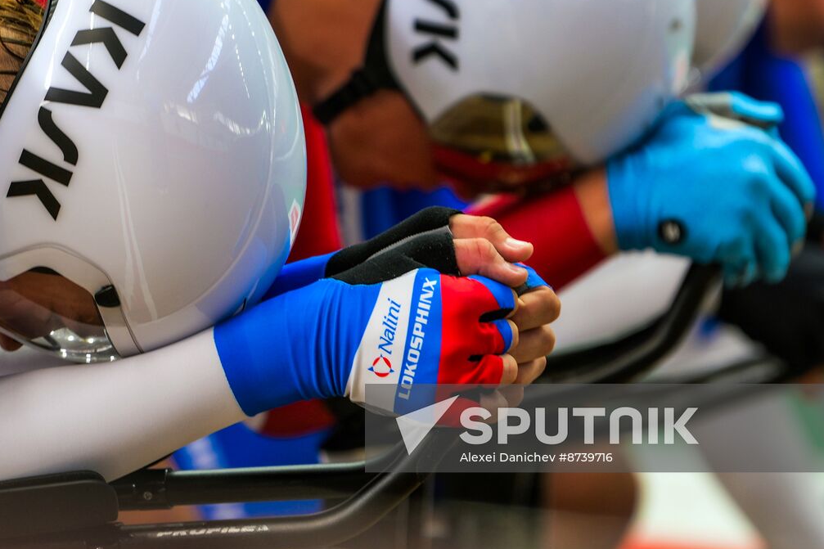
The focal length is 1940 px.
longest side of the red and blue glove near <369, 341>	18.0 cm
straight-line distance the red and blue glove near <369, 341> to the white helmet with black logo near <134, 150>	18.3 cm
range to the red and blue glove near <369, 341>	117.2 cm
